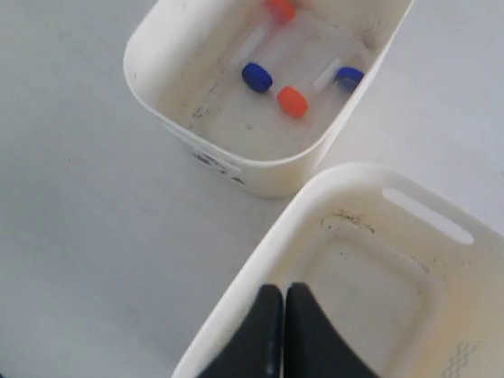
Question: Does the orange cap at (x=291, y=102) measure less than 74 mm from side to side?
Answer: yes

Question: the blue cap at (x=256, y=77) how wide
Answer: around 36 mm

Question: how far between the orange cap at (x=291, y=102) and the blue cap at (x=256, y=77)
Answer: around 48 mm

